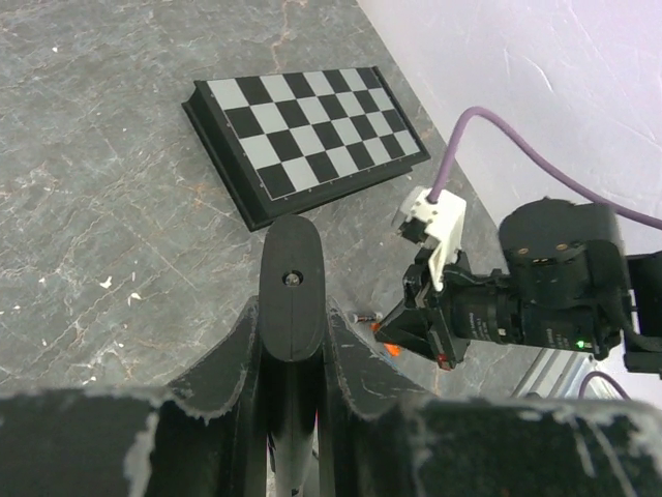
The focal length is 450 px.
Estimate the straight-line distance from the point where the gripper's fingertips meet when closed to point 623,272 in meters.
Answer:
0.24

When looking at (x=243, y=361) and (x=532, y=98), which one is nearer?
(x=243, y=361)

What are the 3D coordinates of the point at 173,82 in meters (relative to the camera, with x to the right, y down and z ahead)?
(-0.170, -0.178, 0.468)

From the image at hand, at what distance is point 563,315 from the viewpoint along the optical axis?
0.33 meters

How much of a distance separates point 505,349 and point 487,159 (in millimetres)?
317

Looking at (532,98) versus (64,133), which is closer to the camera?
(64,133)

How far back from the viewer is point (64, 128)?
14.82 inches

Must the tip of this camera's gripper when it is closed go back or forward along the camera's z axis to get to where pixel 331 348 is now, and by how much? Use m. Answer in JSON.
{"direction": "back", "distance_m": 0.051}

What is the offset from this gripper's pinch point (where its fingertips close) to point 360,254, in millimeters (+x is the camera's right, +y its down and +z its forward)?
(47, -12, 394)

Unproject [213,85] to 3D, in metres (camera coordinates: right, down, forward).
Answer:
(-0.121, -0.167, 0.452)

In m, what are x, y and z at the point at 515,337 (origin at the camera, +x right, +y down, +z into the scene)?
(0.144, 0.069, 0.359)

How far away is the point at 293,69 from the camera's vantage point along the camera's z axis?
599 mm

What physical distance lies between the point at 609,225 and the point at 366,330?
0.27 metres

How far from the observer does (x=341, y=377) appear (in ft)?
0.27

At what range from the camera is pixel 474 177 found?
777 millimetres

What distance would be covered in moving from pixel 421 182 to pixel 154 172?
1.318ft

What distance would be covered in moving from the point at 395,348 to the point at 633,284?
24.5cm

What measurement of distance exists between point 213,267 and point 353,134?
0.26 metres

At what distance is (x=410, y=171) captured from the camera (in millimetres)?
670

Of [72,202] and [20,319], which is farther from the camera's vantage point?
[72,202]

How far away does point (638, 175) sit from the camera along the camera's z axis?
0.66m

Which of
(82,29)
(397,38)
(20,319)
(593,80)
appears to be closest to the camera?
(20,319)

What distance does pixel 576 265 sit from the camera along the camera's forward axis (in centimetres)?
29.1

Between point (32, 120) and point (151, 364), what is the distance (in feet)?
0.76

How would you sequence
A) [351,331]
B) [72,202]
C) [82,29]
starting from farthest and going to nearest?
1. [82,29]
2. [72,202]
3. [351,331]

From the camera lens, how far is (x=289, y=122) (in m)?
0.50

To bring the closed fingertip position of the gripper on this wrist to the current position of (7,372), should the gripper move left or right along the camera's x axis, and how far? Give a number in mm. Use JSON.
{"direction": "left", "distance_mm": 210}
